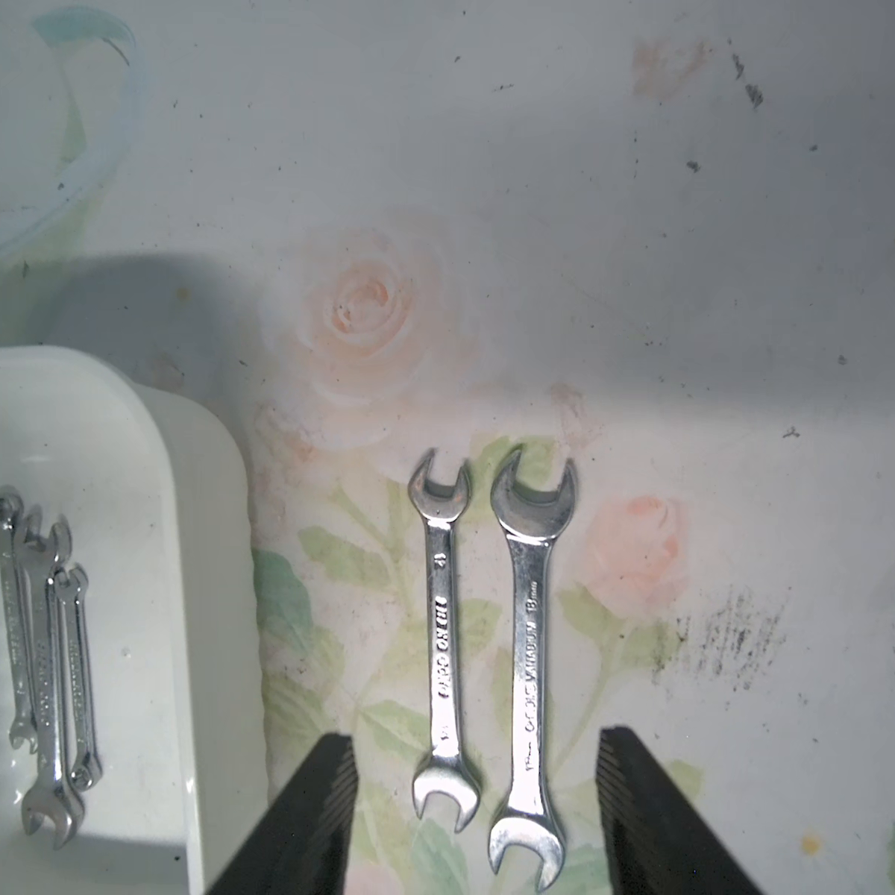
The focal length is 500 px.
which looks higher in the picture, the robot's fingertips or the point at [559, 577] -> the point at [559, 577]
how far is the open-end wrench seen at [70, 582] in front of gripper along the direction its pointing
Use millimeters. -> 130 millimeters
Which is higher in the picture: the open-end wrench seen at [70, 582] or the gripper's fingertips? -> the open-end wrench seen at [70, 582]
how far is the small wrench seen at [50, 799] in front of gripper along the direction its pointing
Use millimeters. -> 87 millimeters
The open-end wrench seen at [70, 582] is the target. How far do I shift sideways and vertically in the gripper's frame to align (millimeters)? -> 192 millimeters to the left, then 71 millimeters down
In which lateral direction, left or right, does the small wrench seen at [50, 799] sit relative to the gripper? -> left
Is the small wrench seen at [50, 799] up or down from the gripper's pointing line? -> down
